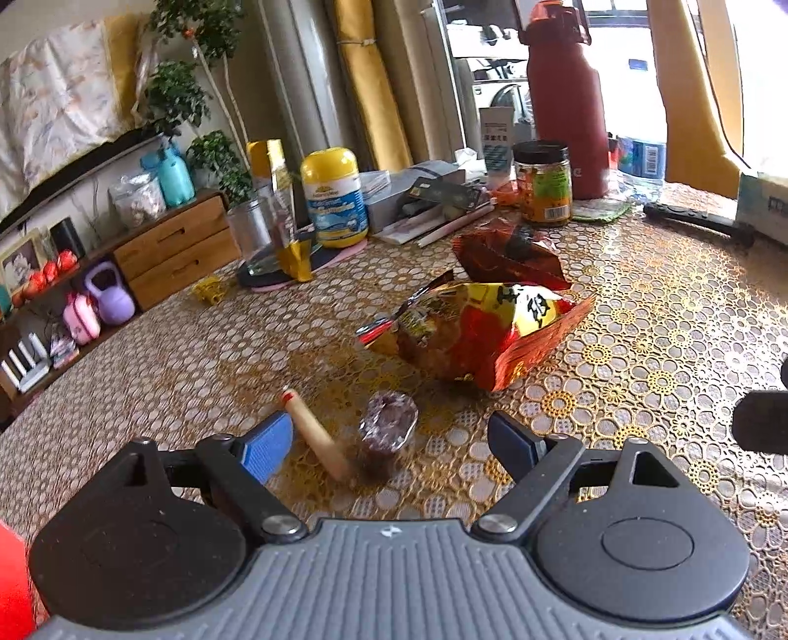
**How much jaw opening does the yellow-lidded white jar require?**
The yellow-lidded white jar: about 59mm.

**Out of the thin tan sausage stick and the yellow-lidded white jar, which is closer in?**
The thin tan sausage stick is closest.

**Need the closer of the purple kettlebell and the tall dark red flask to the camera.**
The closer one is the tall dark red flask.

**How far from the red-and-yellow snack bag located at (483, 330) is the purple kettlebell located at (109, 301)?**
1502mm

